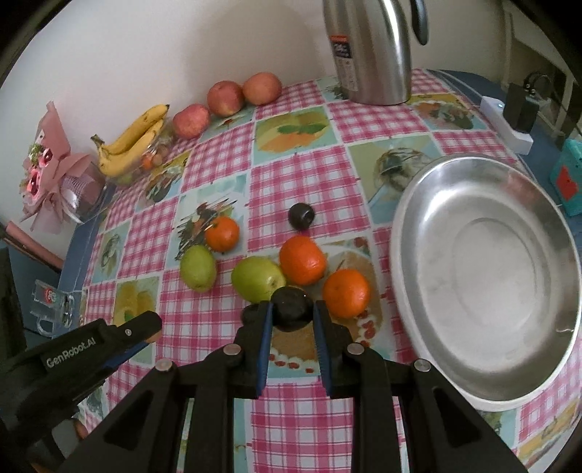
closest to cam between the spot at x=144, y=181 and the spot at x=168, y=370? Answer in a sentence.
Comparing the spot at x=144, y=181 and the spot at x=168, y=370, the smaller distance from the camera belongs to the spot at x=168, y=370.
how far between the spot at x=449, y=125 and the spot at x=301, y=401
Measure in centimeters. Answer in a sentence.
The segment joining the spot at x=449, y=125 and the spot at x=301, y=401 has a length of 37.4 cm.
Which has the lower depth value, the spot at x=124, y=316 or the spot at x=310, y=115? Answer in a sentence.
Of the spot at x=124, y=316 and the spot at x=310, y=115, the lower depth value goes to the spot at x=124, y=316.
